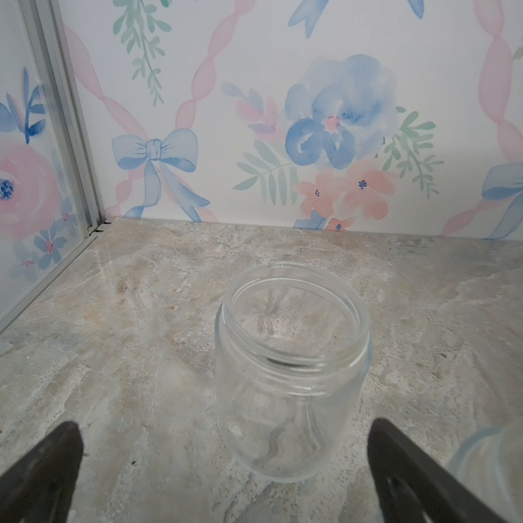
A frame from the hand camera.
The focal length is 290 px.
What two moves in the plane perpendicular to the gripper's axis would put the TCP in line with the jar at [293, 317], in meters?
Shift 0.069 meters to the right and 0.087 meters down.
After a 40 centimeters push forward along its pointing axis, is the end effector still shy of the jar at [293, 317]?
nope
